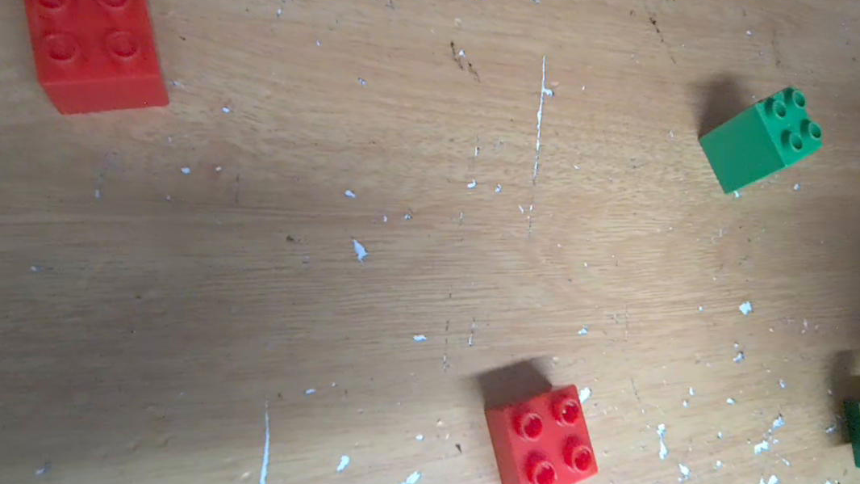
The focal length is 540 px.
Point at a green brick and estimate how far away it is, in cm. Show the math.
Location: (770, 136)
Endpoints: (747, 109), (777, 171)
Apparent size = √((777 - 747)² + (171 - 109)²) = 69 px
Real size ≈ 3.1 cm
Depth = focal length × real size / apparent size = 540 × 3.1 / 69 = 24.3 cm
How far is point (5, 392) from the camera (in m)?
0.158
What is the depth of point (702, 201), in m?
0.281
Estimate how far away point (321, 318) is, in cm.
19.6
